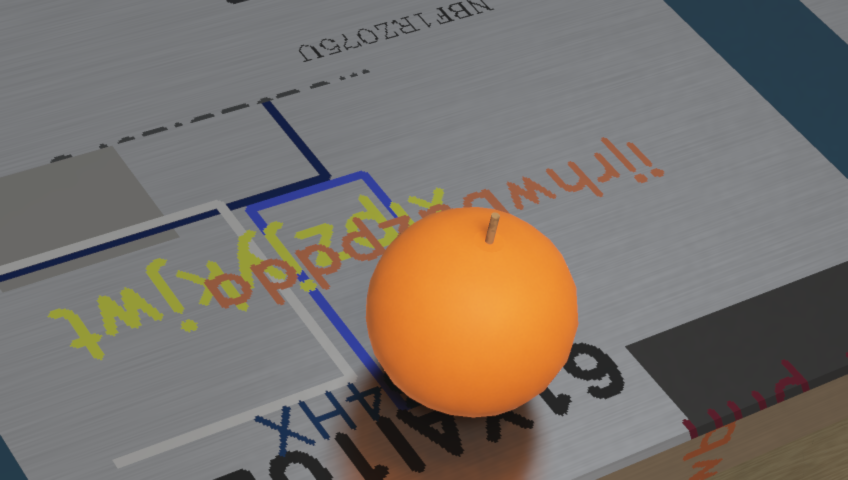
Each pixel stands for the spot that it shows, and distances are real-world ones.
The Euclidean distance from the spot at pixel (403, 297) to the spot at pixel (373, 106) measures 5.7 inches.
In terms of distance to the camera, between the spot at pixel (373, 106) and the spot at pixel (486, 345) the larger belongs to the spot at pixel (373, 106).
The spot at pixel (784, 159) has a depth from the camera of 29.7 inches.
The distance from the camera to the spot at pixel (525, 401) is 24.7 inches.
The spot at pixel (403, 297) appears at a camera distance of 24.1 inches.
